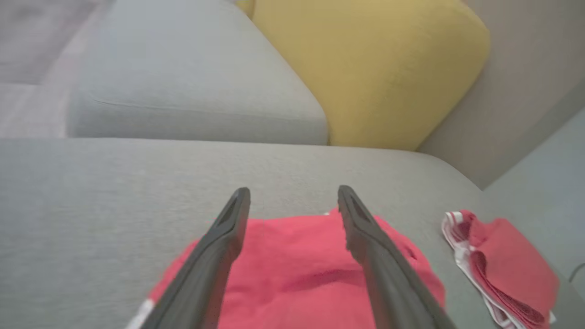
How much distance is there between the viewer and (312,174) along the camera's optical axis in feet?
1.09

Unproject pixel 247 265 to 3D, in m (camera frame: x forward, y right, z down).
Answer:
(0.193, -0.039, 0.079)

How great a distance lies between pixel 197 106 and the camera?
428 millimetres

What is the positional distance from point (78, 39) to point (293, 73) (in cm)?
122.0

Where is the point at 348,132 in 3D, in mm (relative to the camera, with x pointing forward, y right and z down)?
(621, 157, -118)

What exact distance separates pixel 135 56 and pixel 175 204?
40.2 centimetres

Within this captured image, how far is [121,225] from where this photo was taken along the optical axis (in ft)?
0.63

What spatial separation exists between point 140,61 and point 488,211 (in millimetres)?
788

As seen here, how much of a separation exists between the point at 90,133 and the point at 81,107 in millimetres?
45

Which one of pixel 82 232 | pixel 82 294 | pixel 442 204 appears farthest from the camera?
pixel 442 204

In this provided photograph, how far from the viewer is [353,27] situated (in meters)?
0.59

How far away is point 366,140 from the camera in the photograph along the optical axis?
0.61m

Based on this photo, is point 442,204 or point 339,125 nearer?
point 442,204

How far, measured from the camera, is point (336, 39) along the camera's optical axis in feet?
2.10

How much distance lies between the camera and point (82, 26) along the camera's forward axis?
1192 mm

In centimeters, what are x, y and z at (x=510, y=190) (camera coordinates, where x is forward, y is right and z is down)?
(73.6, 74.9, 5.4)

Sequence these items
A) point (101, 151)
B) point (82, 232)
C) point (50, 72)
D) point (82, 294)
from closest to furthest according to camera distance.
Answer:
point (82, 294), point (82, 232), point (101, 151), point (50, 72)

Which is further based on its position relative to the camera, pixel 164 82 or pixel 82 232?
pixel 164 82

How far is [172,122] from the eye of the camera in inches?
16.15

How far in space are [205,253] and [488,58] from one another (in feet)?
2.77

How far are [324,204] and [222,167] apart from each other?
14.0cm

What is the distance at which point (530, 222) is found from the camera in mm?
688

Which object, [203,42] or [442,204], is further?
[203,42]
